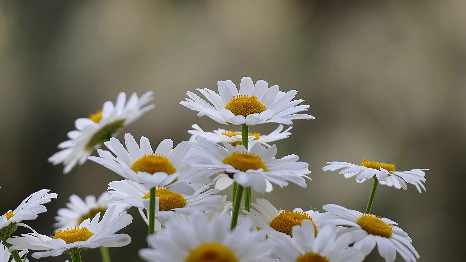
the daisy flower at pixel (x=248, y=104) longest visible dimension: 0.051 m.
the yellow pollen disc at pixel (x=289, y=221) size along longest axis: 0.016 m.
the yellow pollen disc at pixel (x=289, y=221) camera depth: 0.193 m.
distance from camera to the daisy flower at pixel (x=248, y=104): 0.202 m.
